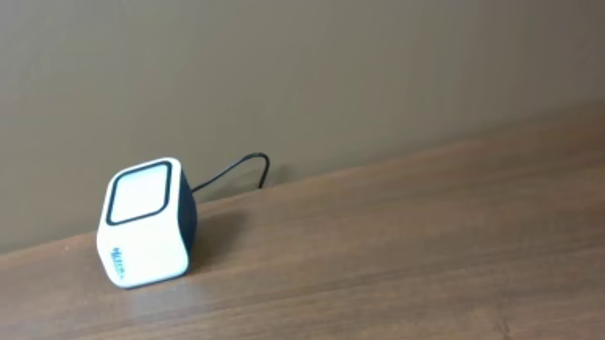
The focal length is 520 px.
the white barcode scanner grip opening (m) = 0.104
